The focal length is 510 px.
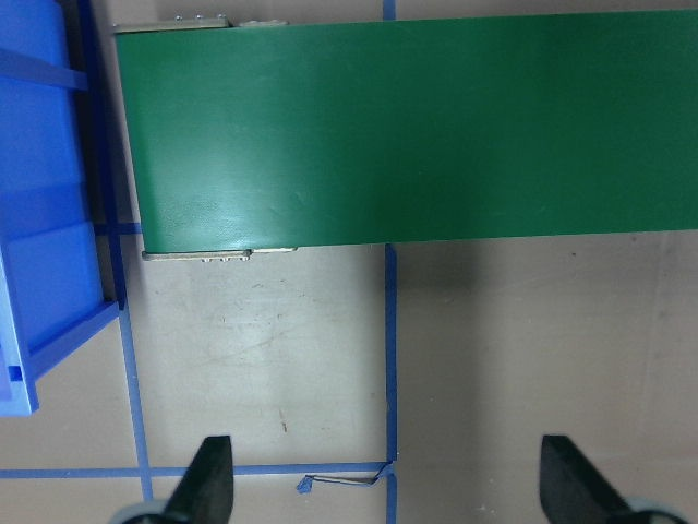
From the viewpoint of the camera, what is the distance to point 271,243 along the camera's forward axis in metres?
0.377

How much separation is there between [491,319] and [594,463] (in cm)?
18.6

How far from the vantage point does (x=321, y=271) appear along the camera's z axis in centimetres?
45.3

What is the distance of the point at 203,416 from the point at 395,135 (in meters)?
0.318

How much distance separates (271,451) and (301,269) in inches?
7.29

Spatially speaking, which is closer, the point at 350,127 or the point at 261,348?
the point at 350,127

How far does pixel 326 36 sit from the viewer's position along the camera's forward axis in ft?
1.156

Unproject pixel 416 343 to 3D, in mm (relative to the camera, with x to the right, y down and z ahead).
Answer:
(54, 75, 470)

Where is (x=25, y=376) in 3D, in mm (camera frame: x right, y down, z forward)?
(-209, 72, 320)

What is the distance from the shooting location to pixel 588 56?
1.167 ft

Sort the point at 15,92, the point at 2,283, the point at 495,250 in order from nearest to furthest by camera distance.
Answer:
the point at 2,283
the point at 15,92
the point at 495,250

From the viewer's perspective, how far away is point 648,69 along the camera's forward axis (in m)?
0.356

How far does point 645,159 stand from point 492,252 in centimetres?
13.7

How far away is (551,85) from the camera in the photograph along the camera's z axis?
0.360 m

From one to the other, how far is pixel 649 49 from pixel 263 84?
10.65 inches

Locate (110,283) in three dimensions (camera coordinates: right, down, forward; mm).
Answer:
(-220, 19, 454)

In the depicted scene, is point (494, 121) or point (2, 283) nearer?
point (2, 283)

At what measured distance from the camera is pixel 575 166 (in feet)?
1.217

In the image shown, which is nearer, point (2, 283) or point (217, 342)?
point (2, 283)

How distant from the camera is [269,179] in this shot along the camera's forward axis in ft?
1.214

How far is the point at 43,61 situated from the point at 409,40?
0.259 meters

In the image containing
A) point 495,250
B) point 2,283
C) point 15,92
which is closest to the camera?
point 2,283

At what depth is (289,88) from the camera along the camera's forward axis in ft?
1.177
